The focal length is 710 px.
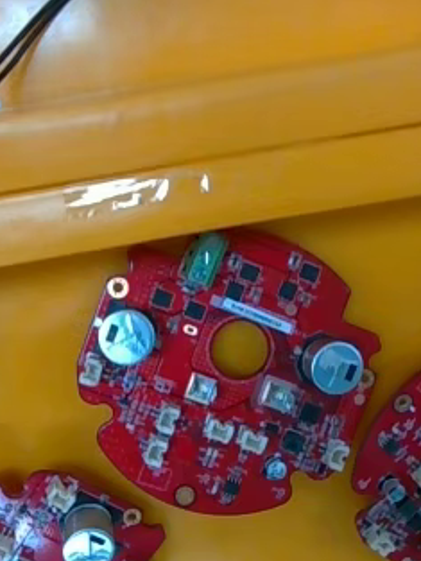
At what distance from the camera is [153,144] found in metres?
0.153

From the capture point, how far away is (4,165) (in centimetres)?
15.2

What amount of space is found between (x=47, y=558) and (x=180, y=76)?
6.23 inches

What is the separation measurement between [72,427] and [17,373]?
0.082 feet

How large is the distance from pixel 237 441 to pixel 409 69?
4.78 inches

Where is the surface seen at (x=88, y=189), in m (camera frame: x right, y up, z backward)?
(-0.026, 0.019, -0.154)

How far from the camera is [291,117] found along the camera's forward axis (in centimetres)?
15.3

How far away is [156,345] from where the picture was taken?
0.217 metres

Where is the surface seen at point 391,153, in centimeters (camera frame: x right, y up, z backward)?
(4.0, 2.8, -15.5)

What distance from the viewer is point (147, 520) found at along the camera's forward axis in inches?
9.34

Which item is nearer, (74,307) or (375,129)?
(375,129)

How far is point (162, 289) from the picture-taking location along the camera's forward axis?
0.713 ft

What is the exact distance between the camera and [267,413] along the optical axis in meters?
0.222

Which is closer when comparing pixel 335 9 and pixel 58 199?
pixel 58 199

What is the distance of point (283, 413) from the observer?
223 millimetres

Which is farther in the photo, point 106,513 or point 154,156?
point 106,513

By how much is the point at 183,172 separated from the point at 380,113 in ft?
0.145

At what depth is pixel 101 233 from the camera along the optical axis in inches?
6.12

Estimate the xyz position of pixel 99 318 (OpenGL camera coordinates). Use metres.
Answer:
(-0.033, -0.012, -0.216)

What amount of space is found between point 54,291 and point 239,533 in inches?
4.12

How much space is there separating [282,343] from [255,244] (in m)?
0.032
